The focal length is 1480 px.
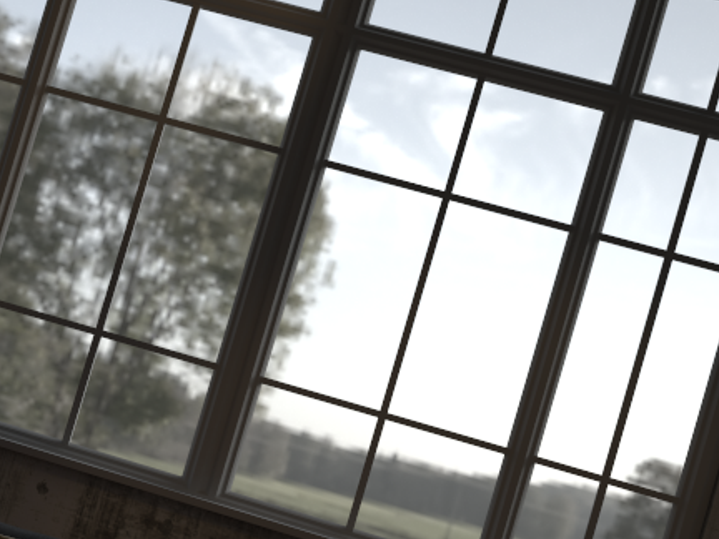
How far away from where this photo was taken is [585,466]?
21.8ft

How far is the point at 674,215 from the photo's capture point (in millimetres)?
6815

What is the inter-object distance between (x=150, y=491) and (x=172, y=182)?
4.73 feet

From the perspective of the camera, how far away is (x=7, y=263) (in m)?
6.78

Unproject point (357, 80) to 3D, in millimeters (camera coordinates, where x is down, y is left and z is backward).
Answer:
(-864, 20, -6903)

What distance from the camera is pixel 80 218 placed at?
22.3 feet

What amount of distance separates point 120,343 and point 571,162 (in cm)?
220

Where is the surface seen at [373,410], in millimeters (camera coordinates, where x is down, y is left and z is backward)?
(634, -61, -6685)

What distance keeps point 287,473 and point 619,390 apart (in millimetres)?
1515

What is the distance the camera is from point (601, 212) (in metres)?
6.80

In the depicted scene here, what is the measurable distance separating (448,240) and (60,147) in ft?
6.07

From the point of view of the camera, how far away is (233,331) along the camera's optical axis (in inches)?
264

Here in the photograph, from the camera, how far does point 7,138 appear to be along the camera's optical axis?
22.5 ft

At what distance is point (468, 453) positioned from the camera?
6.67 m

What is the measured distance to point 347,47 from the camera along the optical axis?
6887 mm

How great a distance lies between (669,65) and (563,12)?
0.53 m

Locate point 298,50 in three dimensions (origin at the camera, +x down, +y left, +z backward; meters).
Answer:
(-1.01, 0.29, -6.92)

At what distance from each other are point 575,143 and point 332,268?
1218 millimetres
